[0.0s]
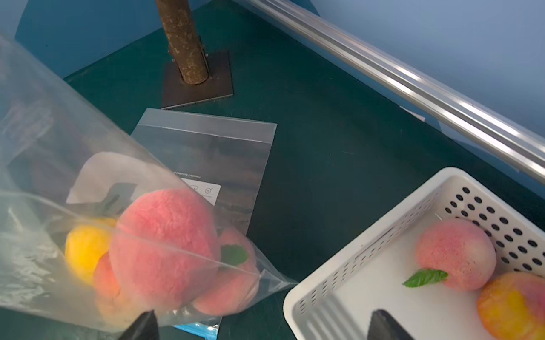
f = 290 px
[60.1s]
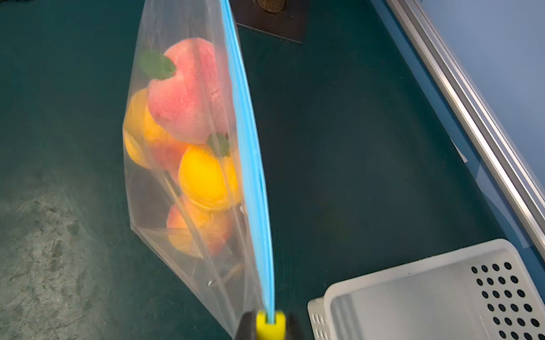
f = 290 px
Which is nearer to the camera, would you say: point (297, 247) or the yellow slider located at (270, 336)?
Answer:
the yellow slider located at (270, 336)
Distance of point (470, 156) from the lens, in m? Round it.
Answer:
0.49 m
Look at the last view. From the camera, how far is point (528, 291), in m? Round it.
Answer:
0.34 m
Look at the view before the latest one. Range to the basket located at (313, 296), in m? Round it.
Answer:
0.31 m
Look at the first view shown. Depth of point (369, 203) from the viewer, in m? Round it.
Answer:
0.42 m
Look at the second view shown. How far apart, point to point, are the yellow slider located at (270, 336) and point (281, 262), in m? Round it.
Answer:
0.30 m
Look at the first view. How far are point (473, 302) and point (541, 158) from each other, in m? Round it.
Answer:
0.18 m
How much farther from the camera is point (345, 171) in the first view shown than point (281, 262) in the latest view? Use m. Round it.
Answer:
0.08 m
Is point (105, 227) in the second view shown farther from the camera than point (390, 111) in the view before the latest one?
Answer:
no
